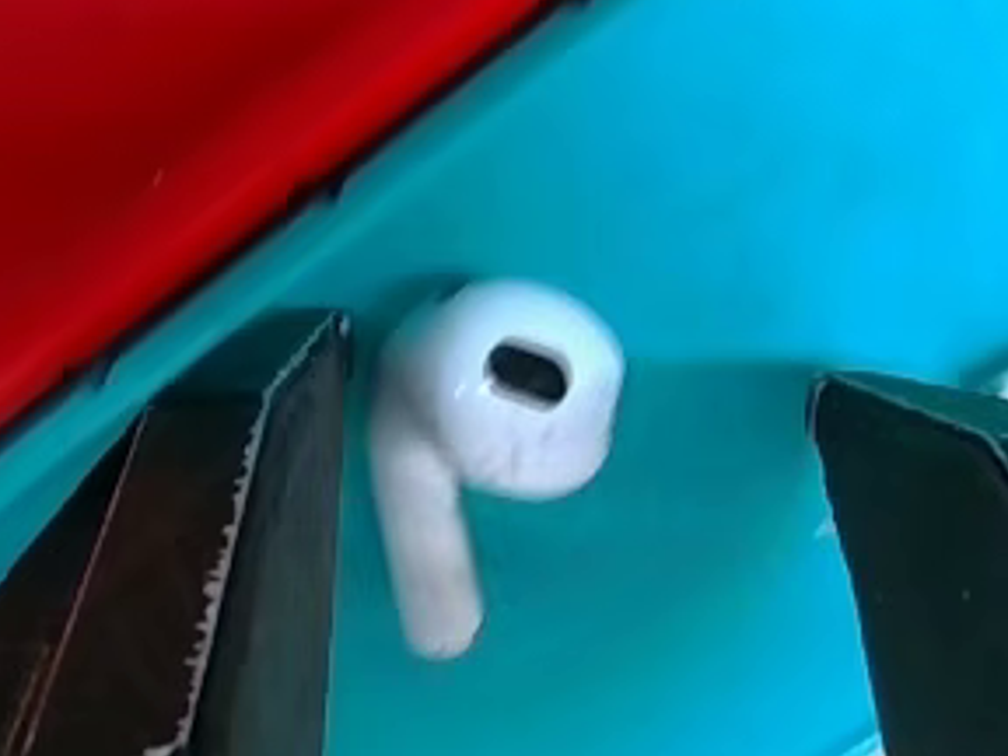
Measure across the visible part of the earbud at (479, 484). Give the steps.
Actual size ~ 2.9 cm
Edge pixels: (448, 657), (517, 285)
Apparent size = sqrt((517 - 448)**2 + (657 - 285)**2) = 378 px
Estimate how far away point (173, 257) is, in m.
0.07
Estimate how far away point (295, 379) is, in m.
0.09
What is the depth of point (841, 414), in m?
0.10
